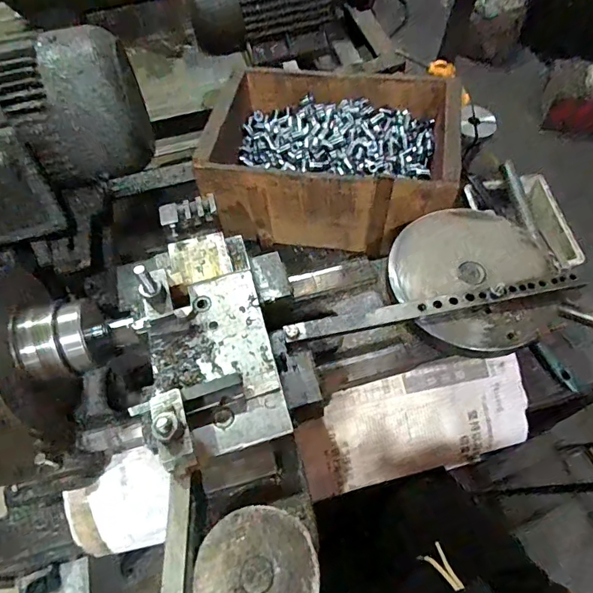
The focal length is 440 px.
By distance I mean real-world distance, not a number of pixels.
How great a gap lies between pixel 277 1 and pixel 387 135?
37.2 centimetres

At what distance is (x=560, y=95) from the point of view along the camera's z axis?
195.6cm

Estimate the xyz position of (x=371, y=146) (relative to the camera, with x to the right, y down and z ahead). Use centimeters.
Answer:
(11.1, -22.4, 66.4)

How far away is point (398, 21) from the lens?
2407 mm

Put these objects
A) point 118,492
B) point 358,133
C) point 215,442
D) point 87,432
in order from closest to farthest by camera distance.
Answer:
point 215,442 → point 87,432 → point 118,492 → point 358,133

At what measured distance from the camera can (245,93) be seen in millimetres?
726

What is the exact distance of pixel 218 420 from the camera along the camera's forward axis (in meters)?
0.39

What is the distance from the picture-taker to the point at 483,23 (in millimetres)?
2153

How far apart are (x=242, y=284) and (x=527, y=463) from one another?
1.08 metres

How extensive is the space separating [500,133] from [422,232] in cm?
234.7

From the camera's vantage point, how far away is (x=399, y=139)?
673 millimetres

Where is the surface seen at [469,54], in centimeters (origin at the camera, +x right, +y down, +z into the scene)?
(89.6, -125.2, 229.8)

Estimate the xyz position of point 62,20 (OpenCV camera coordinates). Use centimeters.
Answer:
(-58.7, -69.2, 111.5)

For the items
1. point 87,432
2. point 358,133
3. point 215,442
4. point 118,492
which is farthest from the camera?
point 358,133

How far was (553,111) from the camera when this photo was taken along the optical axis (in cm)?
201.7

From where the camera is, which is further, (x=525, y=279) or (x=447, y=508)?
(x=447, y=508)

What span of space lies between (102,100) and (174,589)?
0.53 meters

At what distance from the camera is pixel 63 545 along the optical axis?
55.0 cm

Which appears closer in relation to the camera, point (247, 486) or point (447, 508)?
point (247, 486)

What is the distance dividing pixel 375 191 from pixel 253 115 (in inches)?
11.58

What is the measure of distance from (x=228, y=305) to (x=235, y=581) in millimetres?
238

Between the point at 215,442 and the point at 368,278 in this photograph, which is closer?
the point at 215,442

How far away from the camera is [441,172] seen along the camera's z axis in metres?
0.57
